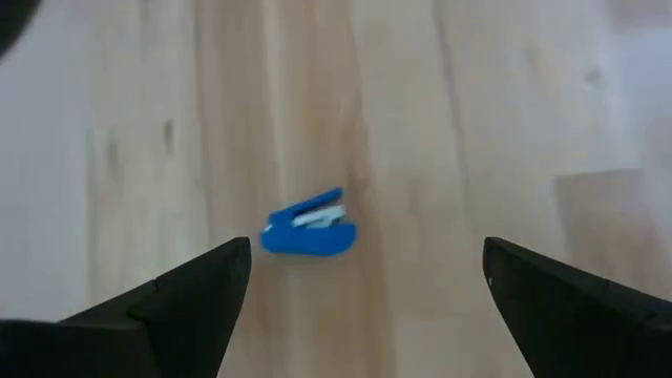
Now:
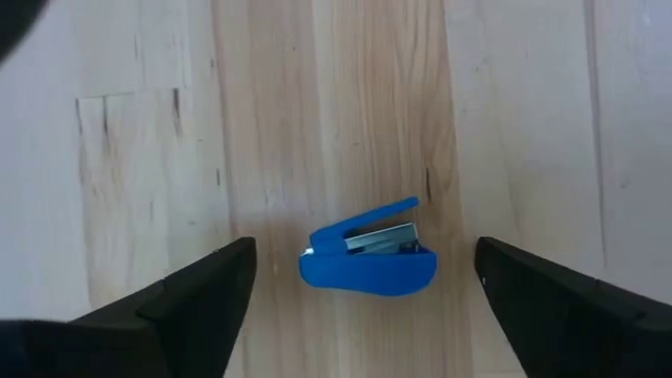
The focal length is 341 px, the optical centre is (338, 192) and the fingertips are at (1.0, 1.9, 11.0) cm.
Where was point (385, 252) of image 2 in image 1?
[322, 226]
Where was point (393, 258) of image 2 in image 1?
[327, 230]
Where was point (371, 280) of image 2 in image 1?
[312, 246]
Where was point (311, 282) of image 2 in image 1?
[270, 249]
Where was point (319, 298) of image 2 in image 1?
[275, 260]
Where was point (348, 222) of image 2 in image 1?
[295, 206]
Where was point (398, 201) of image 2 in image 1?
[331, 190]
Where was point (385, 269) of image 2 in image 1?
[322, 237]
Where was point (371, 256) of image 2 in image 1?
[312, 229]
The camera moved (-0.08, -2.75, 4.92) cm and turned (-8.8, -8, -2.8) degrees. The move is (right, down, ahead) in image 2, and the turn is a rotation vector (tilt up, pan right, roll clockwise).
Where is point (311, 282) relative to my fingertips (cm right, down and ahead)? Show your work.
Match in image 1: (270, 249)
Lens distortion: small
With the camera's turn undone = (270, 249) rotated by (8.8, 8, 2.8) degrees = (318, 193)
Disparity in y = 193 - 282 = -89 px
Pixels from centre = 193 - 192 = 1 px
Depth = (focal length · move down - pixels from centre · move ahead) / disparity = (341 · (-2.75) - 1 · 4.92) / (-89) = (-937.75 - 4.92) / (-89) = -942.67 / (-89) = 10.6 cm
Right of the camera = (x - centre x) · depth / focal length = (311 - 338) · 10.6 / 341 = -0.8 cm
Down from the camera = (y - centre y) · depth / focal length = (282 - 192) · 10.6 / 341 = 2.8 cm
From the fingertips = (right, down, depth) - fingertips = (-0.8, 2.8, 10.6) - (1.0, 1.9, 11.0) = (-1.8, 0.9, -0.4) cm
Between the fingers? yes
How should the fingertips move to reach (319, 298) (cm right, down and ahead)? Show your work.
Match in image 1: (275, 260)
Lens distortion: small
With the camera's turn undone = (275, 260) rotated by (8.8, 8, 2.8) degrees = (322, 204)
Disparity in y = 204 - 298 = -94 px
Pixels from centre = 204 - 192 = 12 px
Depth = (focal length · move down - pixels from centre · move ahead) / disparity = (341 · (-2.75) - 12 · 4.92) / (-94) = (-937.75 - 59.04) / (-94) = -996.79 / (-94) = 10.6 cm
Right of the camera = (x - centre x) · depth / focal length = (319 - 338) · 10.6 / 341 = -0.6 cm
Down from the camera = (y - centre y) · depth / focal length = (298 - 192) · 10.6 / 341 = 3.3 cm
From the fingertips = (right, down, depth) - fingertips = (-0.6, 3.3, 10.6) - (1.0, 1.9, 11.0) = (-1.6, 1.4, -0.4) cm
Between the fingers? maybe
